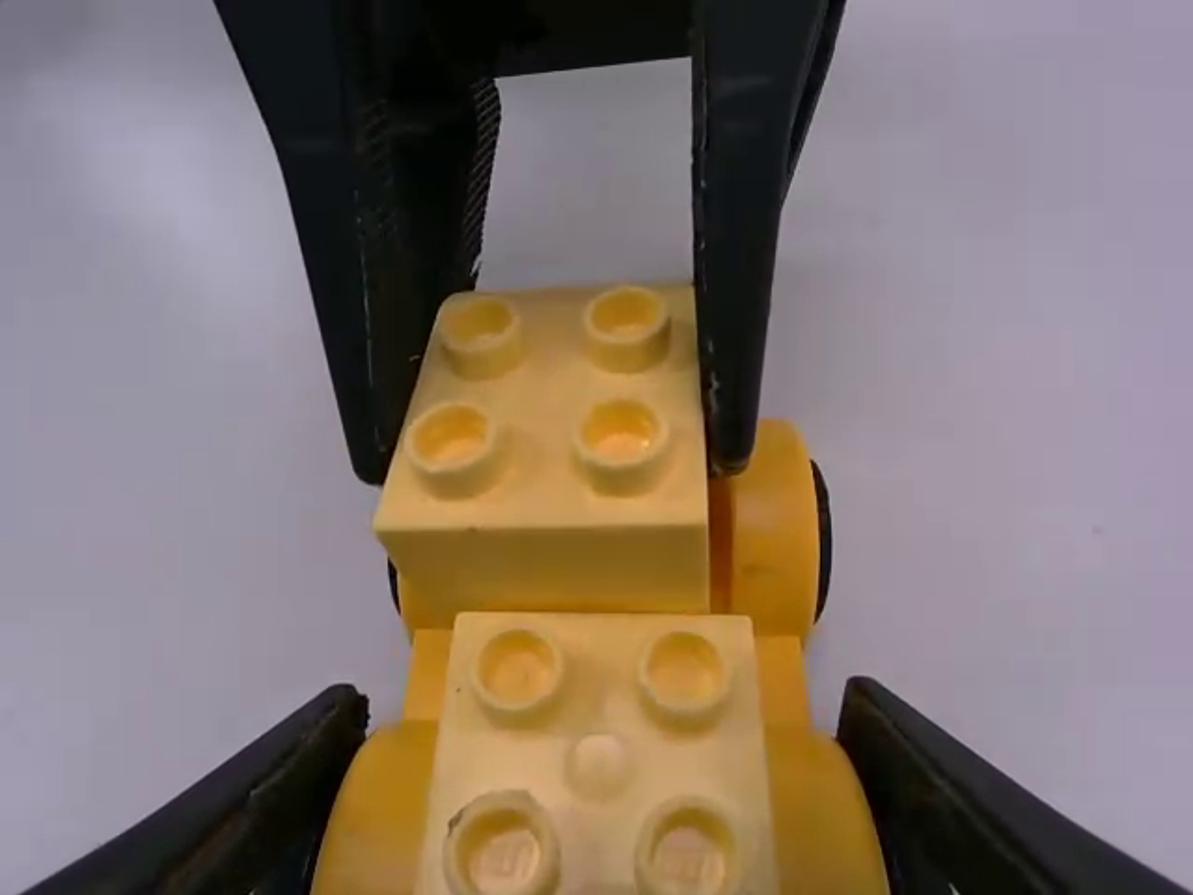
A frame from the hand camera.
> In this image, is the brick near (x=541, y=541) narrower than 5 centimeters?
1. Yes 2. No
1.
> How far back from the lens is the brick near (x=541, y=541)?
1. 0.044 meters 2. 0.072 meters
2.
